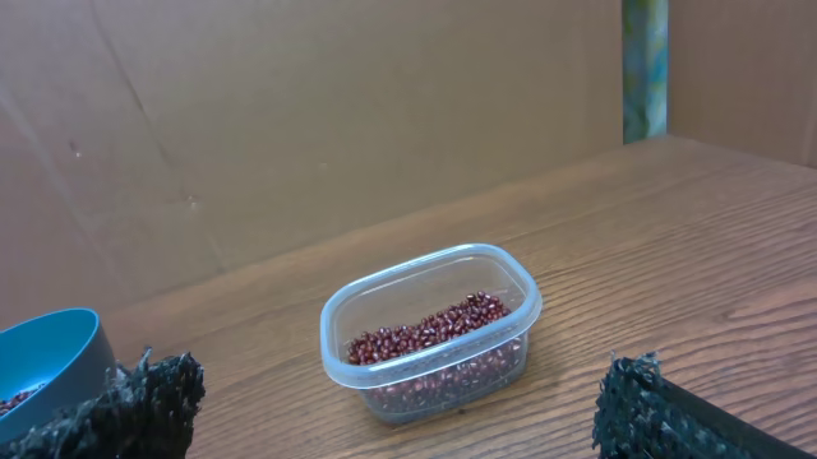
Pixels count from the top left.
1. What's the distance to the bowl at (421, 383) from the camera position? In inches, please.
10.8 inches
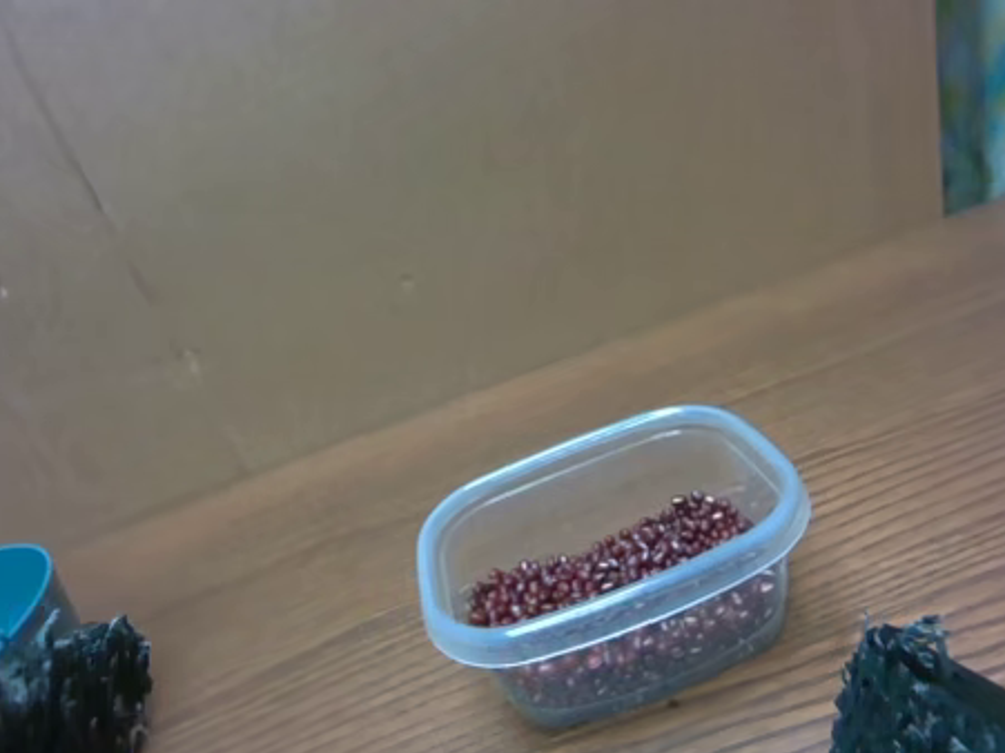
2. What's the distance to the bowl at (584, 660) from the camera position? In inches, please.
11.0 inches
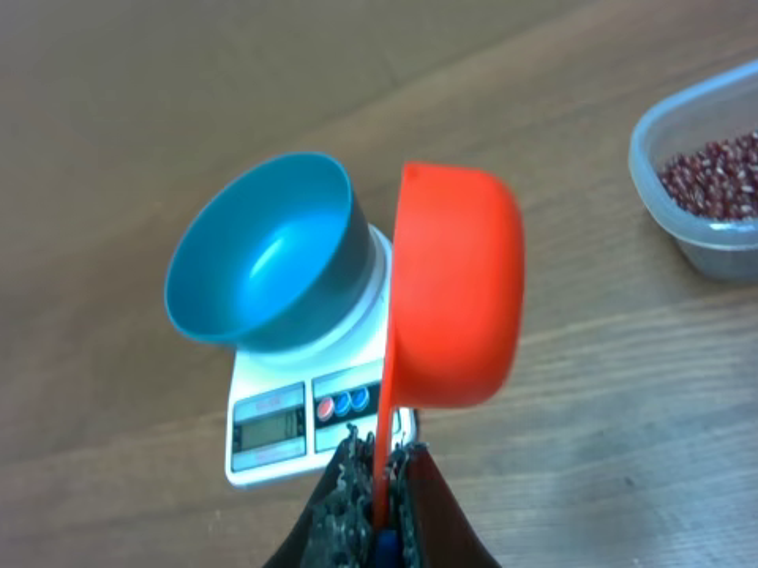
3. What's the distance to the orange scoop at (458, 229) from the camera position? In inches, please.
3.7 inches
